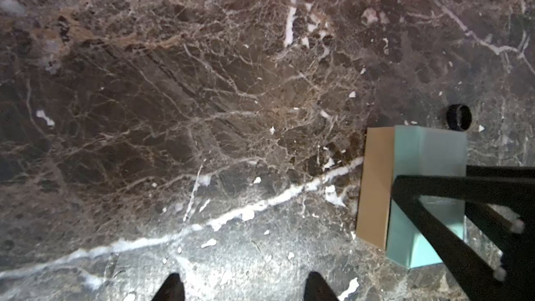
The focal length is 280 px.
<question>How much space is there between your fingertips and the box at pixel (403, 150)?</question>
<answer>13.6 cm</answer>
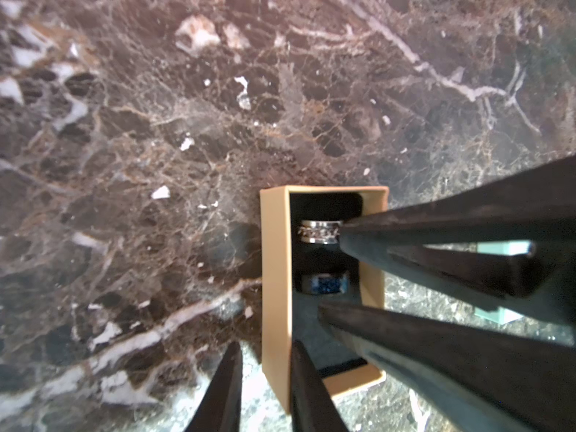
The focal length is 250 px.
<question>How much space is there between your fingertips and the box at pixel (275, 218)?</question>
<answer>4.9 cm</answer>
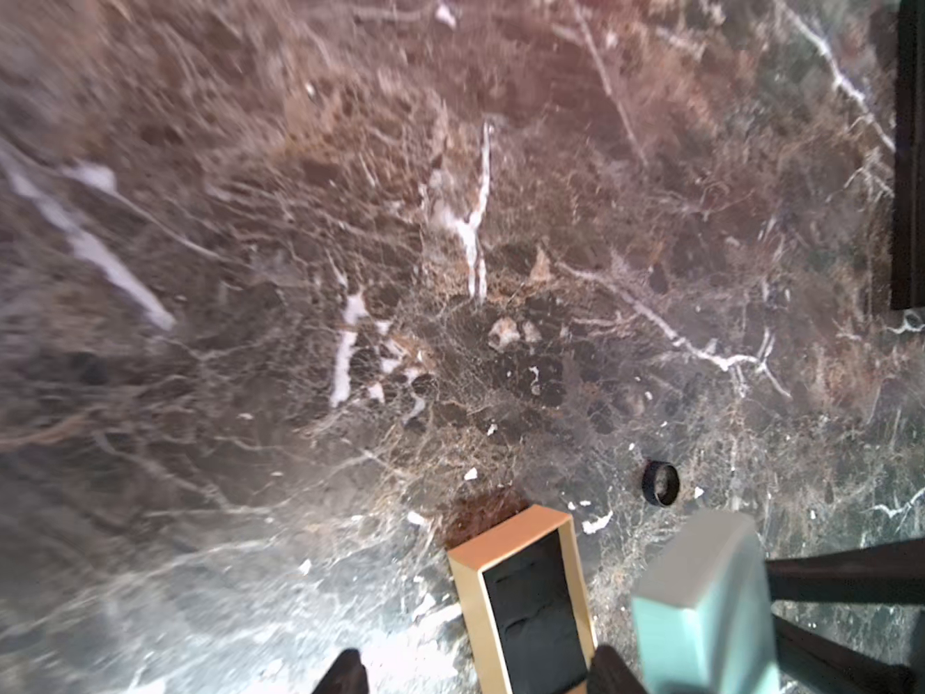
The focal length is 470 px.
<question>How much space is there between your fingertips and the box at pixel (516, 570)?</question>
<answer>9.9 cm</answer>
